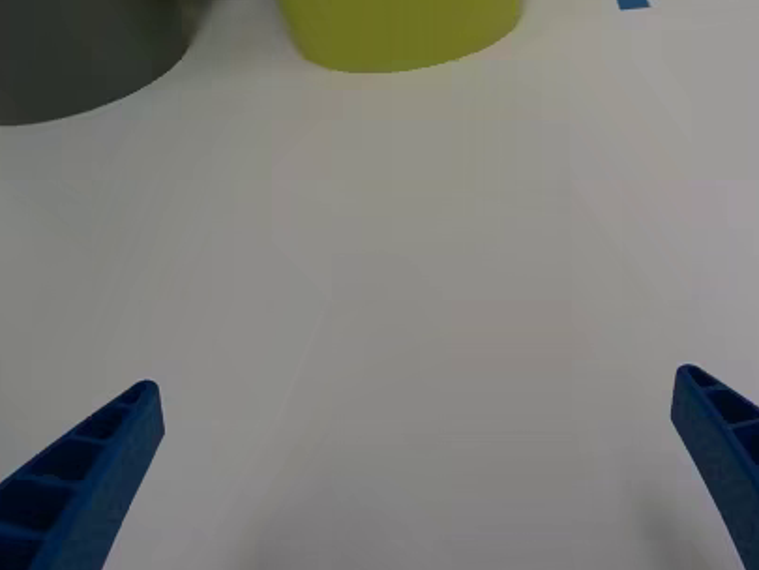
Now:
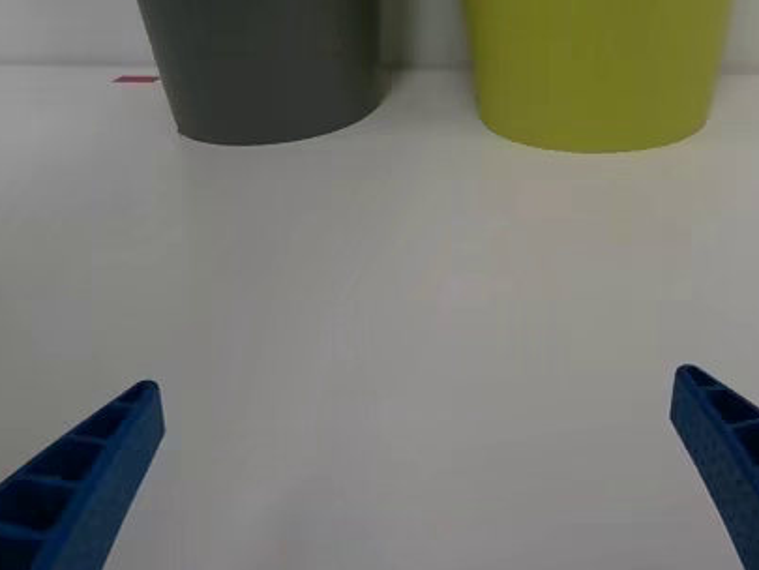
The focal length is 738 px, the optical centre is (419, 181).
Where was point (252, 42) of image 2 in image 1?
[18, 8]
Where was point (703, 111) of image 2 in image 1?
[517, 5]
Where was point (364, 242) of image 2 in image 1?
[185, 215]
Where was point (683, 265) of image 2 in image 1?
[509, 180]
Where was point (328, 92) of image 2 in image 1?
[124, 47]
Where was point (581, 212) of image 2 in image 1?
[407, 139]
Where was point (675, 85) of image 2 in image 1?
out of view
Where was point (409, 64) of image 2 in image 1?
out of view
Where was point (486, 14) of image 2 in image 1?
out of view
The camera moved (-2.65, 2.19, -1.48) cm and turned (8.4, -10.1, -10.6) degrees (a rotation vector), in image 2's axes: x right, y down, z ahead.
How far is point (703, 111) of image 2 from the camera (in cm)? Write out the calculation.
Match in image 1: (517, 5)
Lens distortion: small
With the camera's turn undone = (517, 5) rotated by (-8.4, 10.1, 10.6) degrees = (672, 144)
Parallax in y = 144 − 111 = 33 px
Pixels from centre = 144 − 181 = -37 px
Depth = (focal length × move down − pixels from centre × move ahead) ÷ parallax = (738 × 2.19 − (-37) × (-1.48)) ÷ 33 = (1616.22 − 54.76) ÷ 33 = 1561.46 ÷ 33 = 47.3 cm
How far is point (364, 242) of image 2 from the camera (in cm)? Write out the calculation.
Match in image 1: (185, 215)
Lens distortion: small
With the camera's turn undone = (185, 215) rotated by (-8.4, 10.1, 10.6) degrees = (307, 290)
Parallax in x = 307 − 364 = -57 px
Pixels from centre = 307 − 419 = -112 px
Depth = (focal length × move right − pixels from centre × move ahead) ÷ parallax = (738 × (-2.65) − (-112) × (-1.48)) ÷ (-57) = (-1955.7 − 165.76) ÷ (-57) = -2121.46 ÷ (-57) = 37.2 cm
